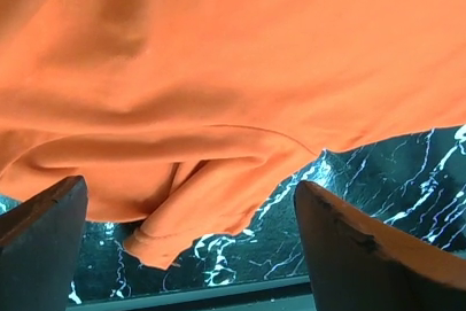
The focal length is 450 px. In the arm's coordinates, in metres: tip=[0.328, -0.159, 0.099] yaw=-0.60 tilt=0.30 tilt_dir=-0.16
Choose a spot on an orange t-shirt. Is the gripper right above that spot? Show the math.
Orange t-shirt: at (161, 25)
Where the gripper would land: (146, 57)
Offset right in the picture ≈ 0.008 m
Offset up in the picture ≈ 0.015 m
Picture right, in the arm's axes = (cos(yaw), sin(yaw)) = (cos(-0.60), sin(-0.60)) = (0.825, -0.565)
Picture up, in the arm's axes = (-sin(yaw), cos(yaw)) = (0.565, 0.825)
Move = offset right · picture right + offset up · picture up = 0.008 · (0.825, -0.565) + 0.015 · (0.565, 0.825) = (0.015, 0.008) m
Goal = tip + move = (0.328, -0.159) + (0.015, 0.008) = (0.343, -0.151) m
Length of the move = √(0.015² + 0.008²) = 0.017 m
Lined up (within 0.02 m)? 0.017 < 0.02, so yes
